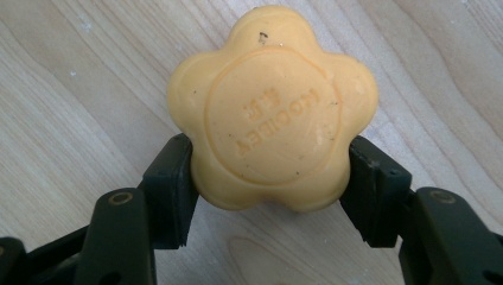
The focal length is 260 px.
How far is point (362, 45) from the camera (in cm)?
10.2
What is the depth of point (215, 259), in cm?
11.5
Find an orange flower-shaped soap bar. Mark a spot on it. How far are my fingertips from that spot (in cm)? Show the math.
Where the fingertips would meet: pixel (271, 157), depth ≈ 11.2 cm
Orange flower-shaped soap bar: pixel (273, 99), depth ≈ 6.7 cm
Ahead = object depth - fingertip depth = 6.7 - 11.2 = -4.5 cm
Right of the fingertips ≈ -0.3 cm
Down from the fingertips ≈ -1.8 cm
Straight-line distance = √(ahead² + right² + down²) = √((-4.5)² + (-0.3)² + (-1.8)²) = 4.9 cm
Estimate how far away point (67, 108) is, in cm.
11.0
